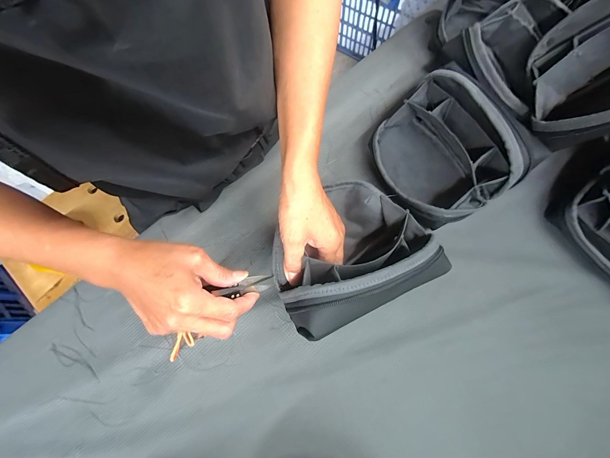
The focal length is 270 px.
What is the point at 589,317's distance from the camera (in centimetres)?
32.5

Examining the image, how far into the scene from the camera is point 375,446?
0.985 ft

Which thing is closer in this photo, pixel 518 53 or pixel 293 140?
pixel 293 140

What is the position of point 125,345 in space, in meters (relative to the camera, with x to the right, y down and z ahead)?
(-0.225, 0.146, 0.333)

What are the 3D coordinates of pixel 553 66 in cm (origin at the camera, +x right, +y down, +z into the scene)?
(26.7, -17.4, 28.5)

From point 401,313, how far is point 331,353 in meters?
0.103

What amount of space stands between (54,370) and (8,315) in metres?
0.710

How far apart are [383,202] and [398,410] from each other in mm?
244

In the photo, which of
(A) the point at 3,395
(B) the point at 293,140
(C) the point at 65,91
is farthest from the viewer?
(A) the point at 3,395

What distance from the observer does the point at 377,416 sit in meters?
0.309

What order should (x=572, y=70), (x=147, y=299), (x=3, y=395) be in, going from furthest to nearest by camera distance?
(x=3, y=395) → (x=572, y=70) → (x=147, y=299)

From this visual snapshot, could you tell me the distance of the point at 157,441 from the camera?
29.8 cm

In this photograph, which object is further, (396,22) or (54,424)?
(396,22)

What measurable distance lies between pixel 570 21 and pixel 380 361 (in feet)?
1.424

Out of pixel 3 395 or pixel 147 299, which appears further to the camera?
pixel 3 395

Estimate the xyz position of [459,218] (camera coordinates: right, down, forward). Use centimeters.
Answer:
(19.0, -1.3, 32.7)

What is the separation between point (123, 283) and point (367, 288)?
200mm

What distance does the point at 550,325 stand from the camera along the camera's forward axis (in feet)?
1.077

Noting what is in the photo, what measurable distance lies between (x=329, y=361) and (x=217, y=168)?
264 millimetres

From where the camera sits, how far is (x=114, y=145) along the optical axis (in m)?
0.182

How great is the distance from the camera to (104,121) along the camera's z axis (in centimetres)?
16.9

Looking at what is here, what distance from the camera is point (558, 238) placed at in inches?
14.37

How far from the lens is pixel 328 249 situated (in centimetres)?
25.8
